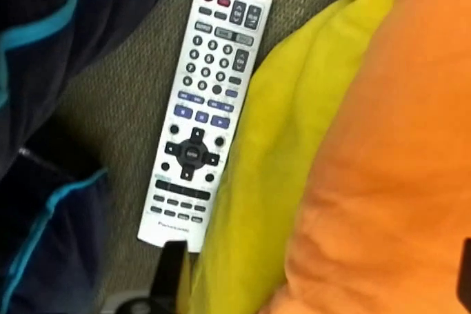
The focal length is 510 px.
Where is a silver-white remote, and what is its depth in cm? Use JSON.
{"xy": [229, 9], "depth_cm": 32.9}
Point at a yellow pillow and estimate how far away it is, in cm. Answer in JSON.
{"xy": [309, 67], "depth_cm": 30.3}
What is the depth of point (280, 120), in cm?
33.0
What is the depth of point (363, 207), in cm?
19.8
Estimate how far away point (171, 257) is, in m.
0.143
